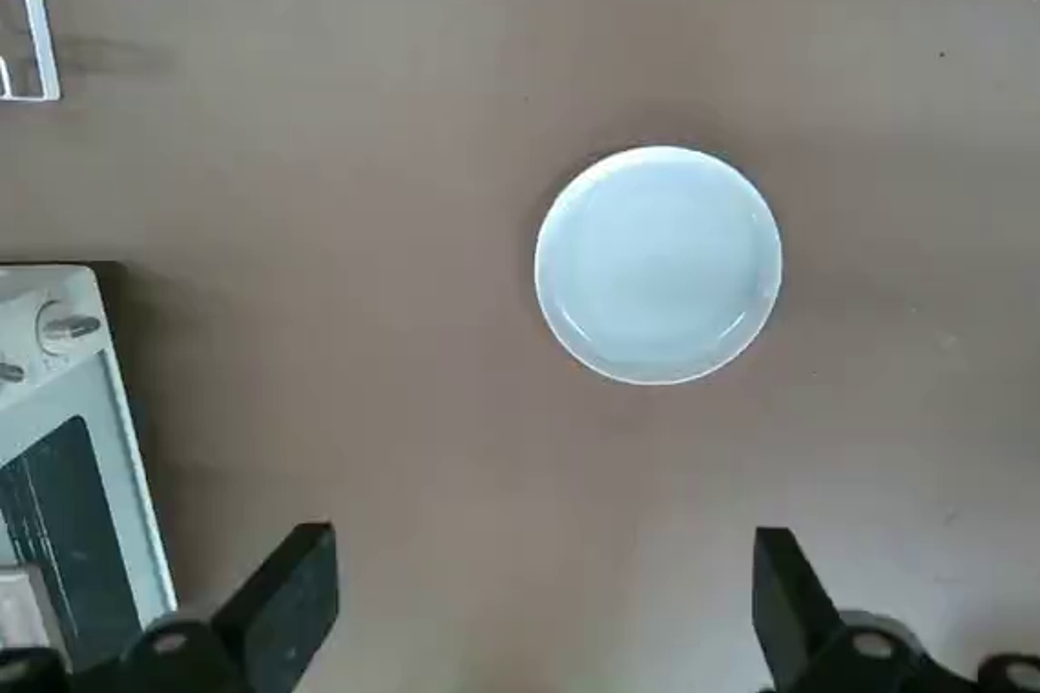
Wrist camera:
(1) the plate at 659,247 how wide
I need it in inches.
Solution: 7.4
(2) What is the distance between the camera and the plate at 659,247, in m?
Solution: 0.543
